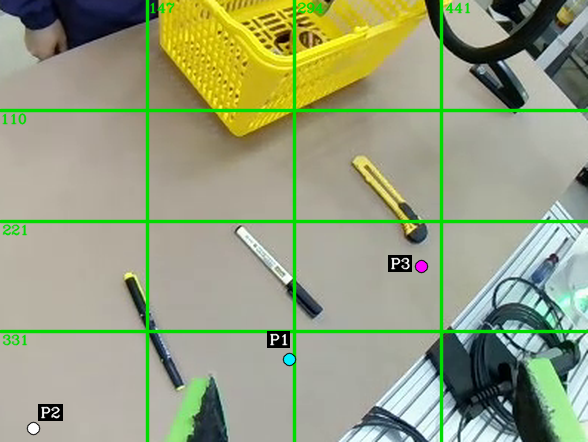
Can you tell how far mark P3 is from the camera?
~69.3 centimeters.

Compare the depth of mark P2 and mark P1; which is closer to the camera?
Mark P2.

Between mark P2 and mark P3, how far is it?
~50.6 centimeters.

